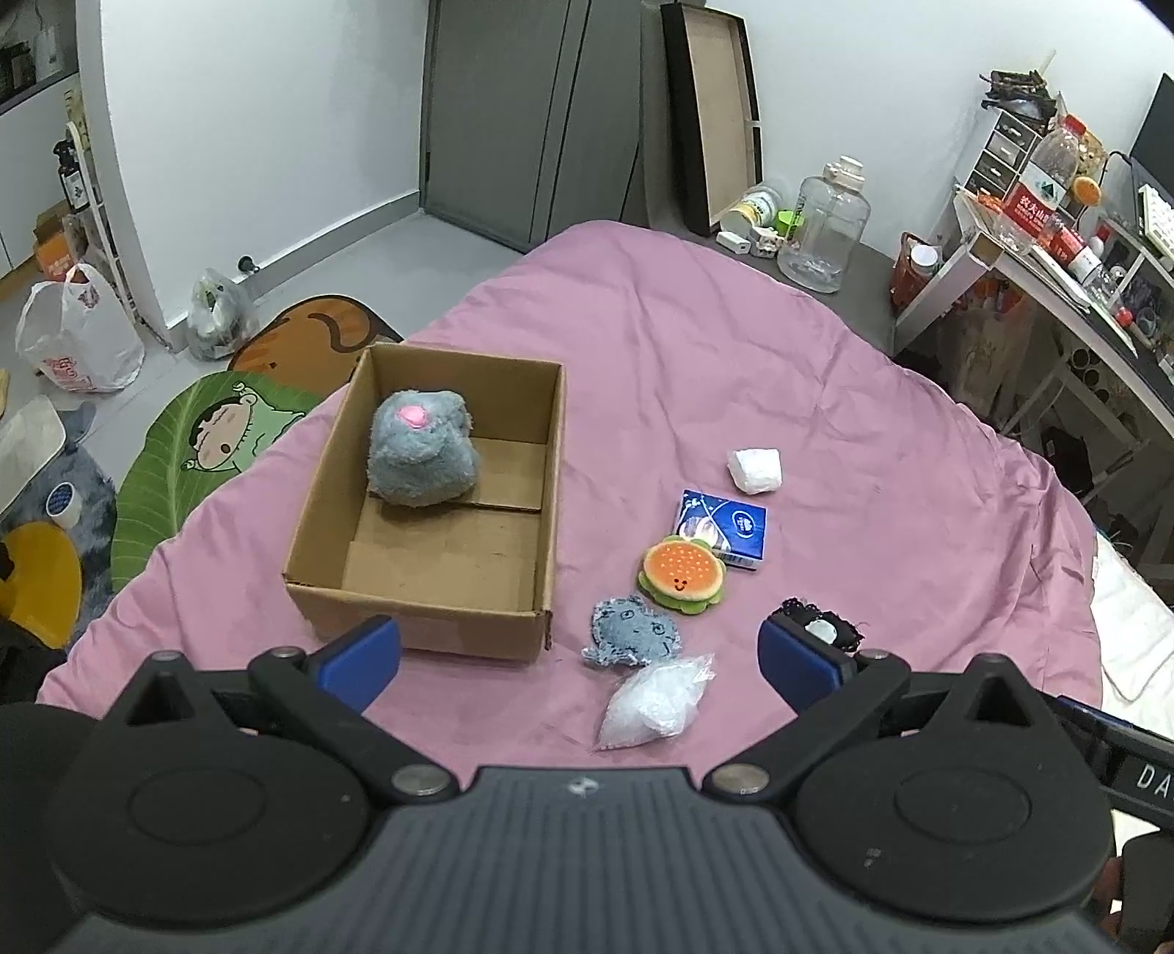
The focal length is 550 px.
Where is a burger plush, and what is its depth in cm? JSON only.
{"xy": [683, 573], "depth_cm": 38.5}
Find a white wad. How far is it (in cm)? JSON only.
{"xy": [756, 468], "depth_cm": 46.0}
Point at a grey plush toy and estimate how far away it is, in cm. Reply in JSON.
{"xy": [423, 459], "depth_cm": 34.1}
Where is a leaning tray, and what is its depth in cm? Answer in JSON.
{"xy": [716, 111], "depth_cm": 78.6}
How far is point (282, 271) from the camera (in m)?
1.223
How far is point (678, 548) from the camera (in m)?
0.398
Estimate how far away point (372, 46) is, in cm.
98.7
